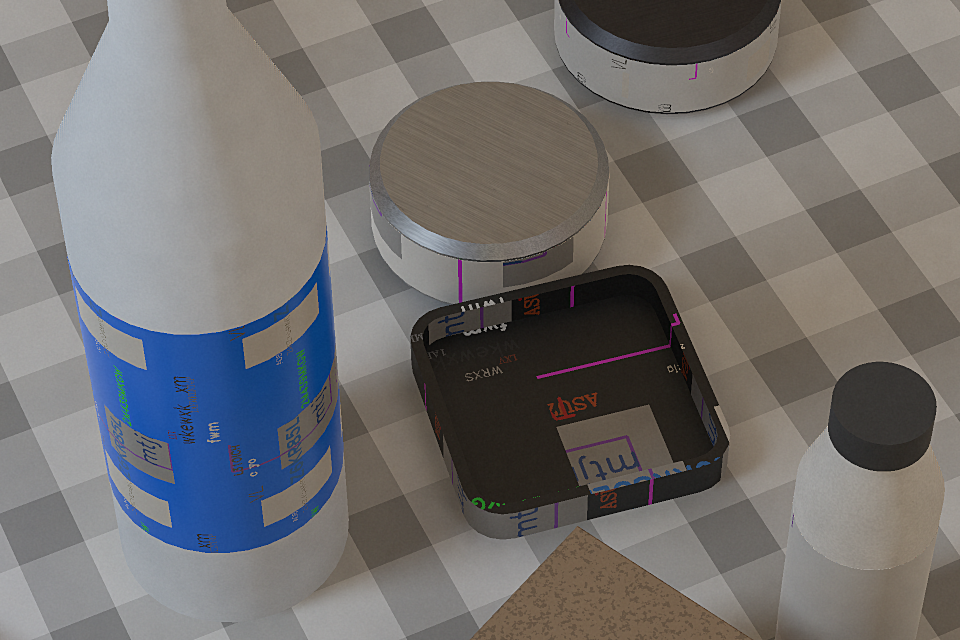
For this image, determine the depth of the point at [39, 166]. Answer in m. A rough figure will do.
1.06 metres.
Between the bottle located at [864, 513] and the tray located at [568, 401], how much farther out is the latter? Answer in m. A rough figure will do.
0.15 metres.
Less than 2 metres from the camera: is that where the can located at [488, 191] is?
Yes.
How far back from the lens is the point at [261, 321]? Answer in m. A rough figure will do.
0.82 metres.
Find the distance between the tray located at [568, 401] and the bottle located at [864, 513]. Answer in m. A rough figure will do.
0.17 metres.
What's the depth to the point at [583, 590]? Answer in m. A rough figure will do.
0.85 metres.
